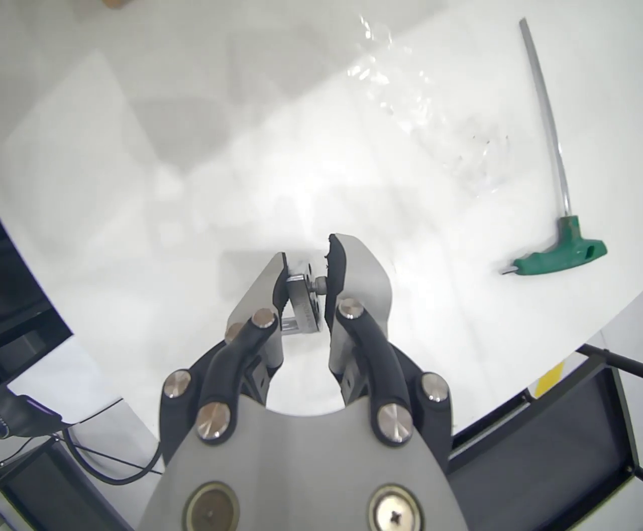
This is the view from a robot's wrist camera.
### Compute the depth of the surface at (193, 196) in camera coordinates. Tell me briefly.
The camera is 167 mm from the surface at (193, 196).

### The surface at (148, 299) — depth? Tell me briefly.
Roughly 174 mm.

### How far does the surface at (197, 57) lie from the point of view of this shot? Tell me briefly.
Its depth is about 157 mm.

